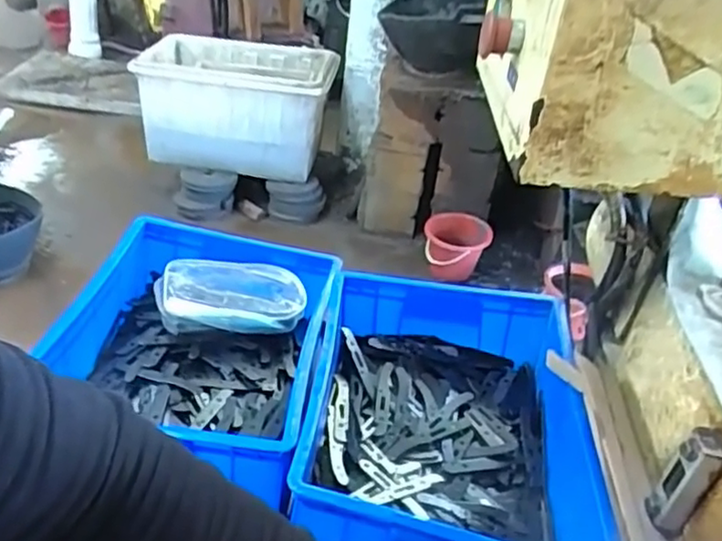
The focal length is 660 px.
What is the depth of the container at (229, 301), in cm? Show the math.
Endpoints: (154, 296), (306, 297)
Actual span: about 20.8 cm
Span in the image = sqrt((306 - 154)^2 + (297 - 296)^2) = 152 px
Distance from the camera = focal length * actual span / span in the image = 660 * 20.8 / 152 = 90.3 cm
